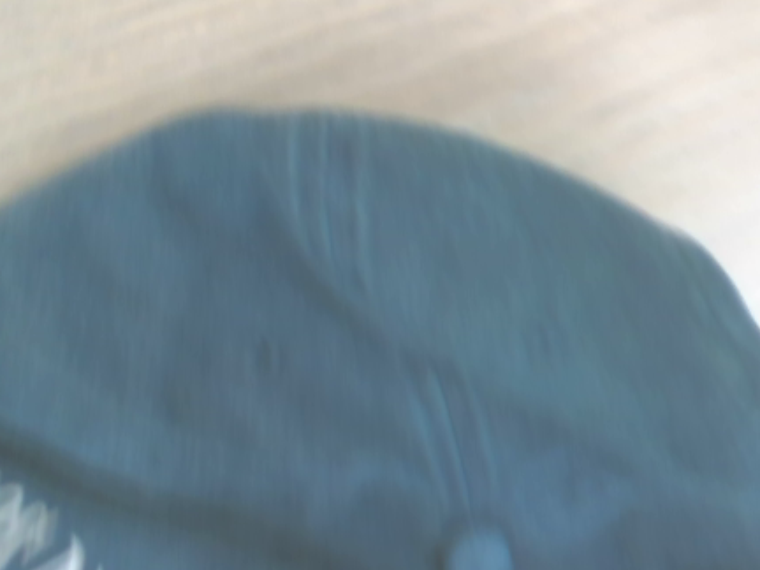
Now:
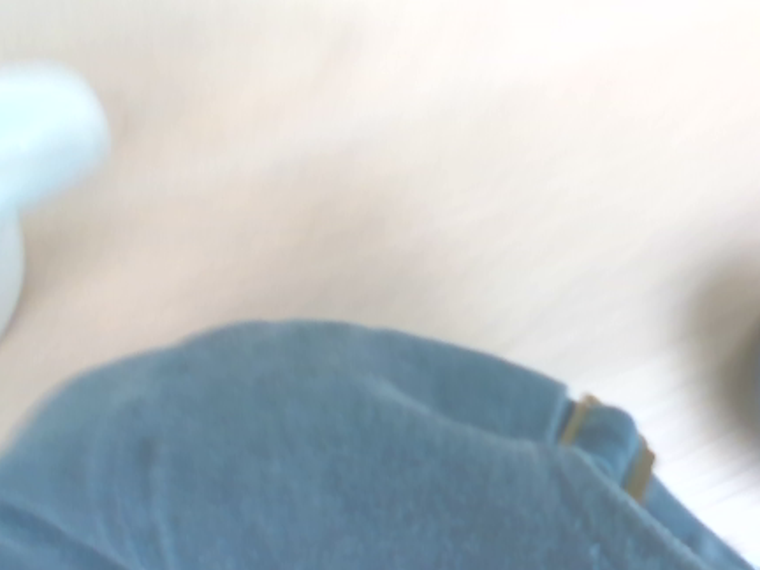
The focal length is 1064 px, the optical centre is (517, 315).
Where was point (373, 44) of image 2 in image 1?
out of view
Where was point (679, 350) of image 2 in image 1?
out of view
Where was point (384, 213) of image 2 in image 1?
out of view
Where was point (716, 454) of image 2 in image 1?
out of view
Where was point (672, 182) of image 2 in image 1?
out of view
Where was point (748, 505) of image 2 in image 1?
out of view
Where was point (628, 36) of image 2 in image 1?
out of view
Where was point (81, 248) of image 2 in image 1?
out of view
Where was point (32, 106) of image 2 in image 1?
out of view
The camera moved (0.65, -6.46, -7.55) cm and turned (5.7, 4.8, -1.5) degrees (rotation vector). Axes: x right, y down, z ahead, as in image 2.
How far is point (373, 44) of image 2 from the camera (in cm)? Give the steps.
Same point in image 1: out of view, so can't triangulate
Depth ≈ 31.4 cm
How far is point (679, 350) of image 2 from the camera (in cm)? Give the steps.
Same point in image 1: out of view, so can't triangulate
Depth ≈ 33.4 cm
